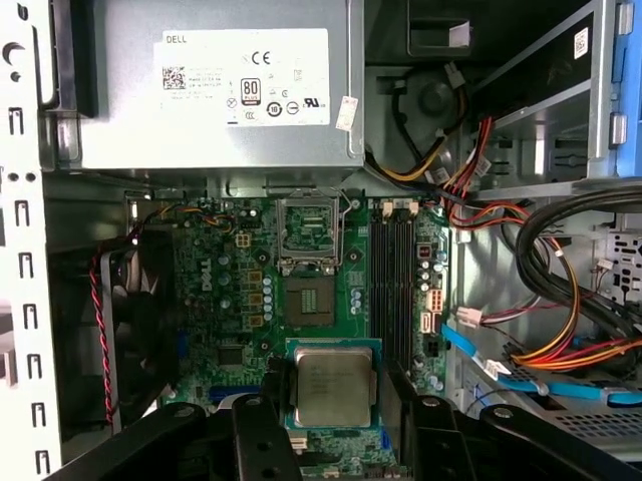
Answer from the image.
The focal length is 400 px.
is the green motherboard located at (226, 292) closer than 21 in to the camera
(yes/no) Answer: yes
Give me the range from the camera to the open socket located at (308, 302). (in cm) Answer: 33.1 cm
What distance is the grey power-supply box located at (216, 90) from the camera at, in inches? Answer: 7.0 in
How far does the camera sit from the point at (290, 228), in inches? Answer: 12.8 in
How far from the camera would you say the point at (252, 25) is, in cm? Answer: 17.6 cm
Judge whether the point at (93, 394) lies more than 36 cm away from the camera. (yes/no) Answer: no
